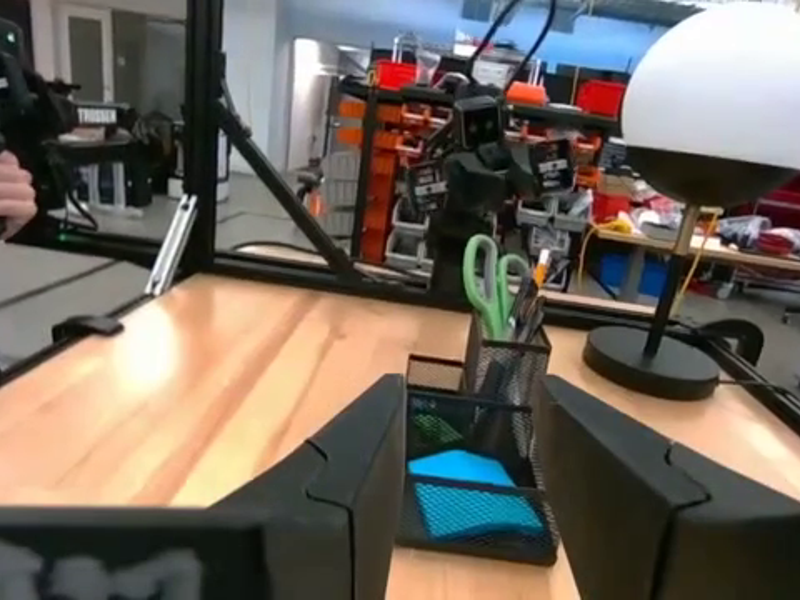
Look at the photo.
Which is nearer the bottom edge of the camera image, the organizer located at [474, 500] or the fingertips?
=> The organizer located at [474, 500].
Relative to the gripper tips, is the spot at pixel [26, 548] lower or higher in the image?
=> Lower.
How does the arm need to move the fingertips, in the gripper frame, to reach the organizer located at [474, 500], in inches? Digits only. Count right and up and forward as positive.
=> (+1.1, -7.4, +7.3)
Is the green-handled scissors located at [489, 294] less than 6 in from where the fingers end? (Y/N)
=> N.
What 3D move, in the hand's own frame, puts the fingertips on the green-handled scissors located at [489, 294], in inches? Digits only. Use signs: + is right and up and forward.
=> (+2.0, -4.0, +13.6)
